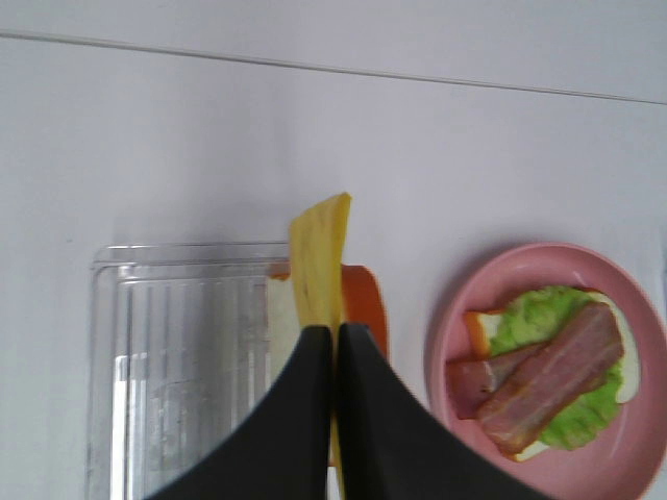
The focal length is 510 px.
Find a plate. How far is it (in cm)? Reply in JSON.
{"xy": [615, 468], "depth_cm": 40.3}
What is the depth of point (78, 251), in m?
0.333
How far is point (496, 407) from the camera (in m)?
0.363
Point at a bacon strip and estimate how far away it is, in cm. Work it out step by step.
Location: (561, 372)
Endpoints: (533, 356), (574, 399)
Size in the image = sqrt((574 - 533)^2 + (399 - 356)^2) = 59 px
Real size: about 4.4 cm
Distance = focal length * real size / size in the image = 510 * 4.4 / 59 = 38.0 cm
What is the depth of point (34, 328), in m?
0.318
